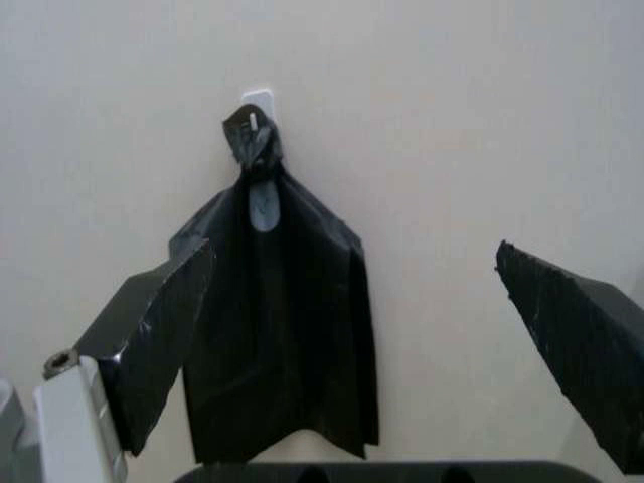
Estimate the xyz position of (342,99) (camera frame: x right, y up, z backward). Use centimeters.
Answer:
(3.6, 16.1, -48.5)

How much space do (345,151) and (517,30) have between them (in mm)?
258

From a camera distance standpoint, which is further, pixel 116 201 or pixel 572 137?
pixel 116 201

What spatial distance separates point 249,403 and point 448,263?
1.207 feet

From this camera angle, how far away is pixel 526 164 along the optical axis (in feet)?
1.517

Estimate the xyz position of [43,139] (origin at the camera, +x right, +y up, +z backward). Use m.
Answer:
(-0.488, 0.140, -0.579)

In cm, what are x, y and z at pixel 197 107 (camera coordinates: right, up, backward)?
(-19.3, 16.4, -52.2)

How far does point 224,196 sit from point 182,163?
126 mm

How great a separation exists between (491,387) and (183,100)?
1.992 feet

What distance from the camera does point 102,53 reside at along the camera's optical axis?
1.748 feet

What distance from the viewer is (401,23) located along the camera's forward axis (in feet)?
1.492

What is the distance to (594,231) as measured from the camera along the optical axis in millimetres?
464

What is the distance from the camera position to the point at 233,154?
0.479 m

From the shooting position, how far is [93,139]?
0.562 metres

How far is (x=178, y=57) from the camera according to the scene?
0.513m

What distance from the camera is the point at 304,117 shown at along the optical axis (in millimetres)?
498

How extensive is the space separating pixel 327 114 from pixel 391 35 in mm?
121

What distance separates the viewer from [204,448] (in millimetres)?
537

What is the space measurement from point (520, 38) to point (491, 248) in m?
0.218
